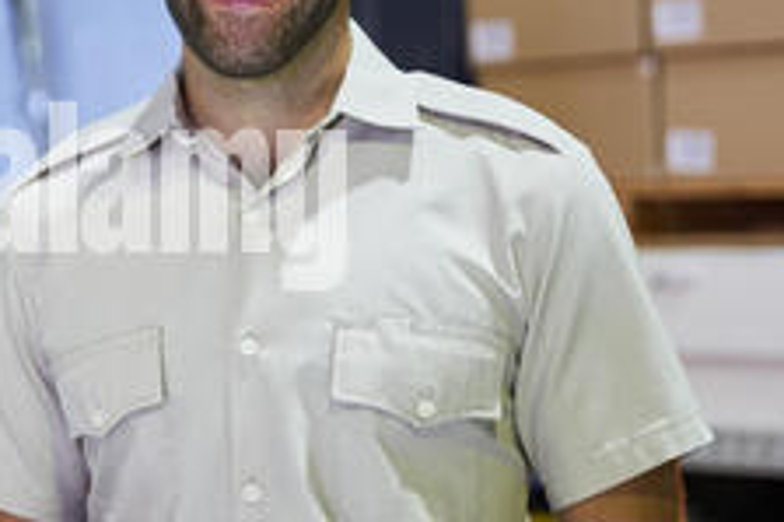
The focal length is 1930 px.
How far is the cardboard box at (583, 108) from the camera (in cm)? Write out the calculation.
Endpoints: (480, 81), (658, 82)
Actual size ≈ 33.8 cm
Size in the image = √((658 − 480)² + (82 − 81)²) = 178 px
Distance from the camera = focal length × actual size ÷ size in the image = 1930 × 33.8 ÷ 178 = 366.5 cm
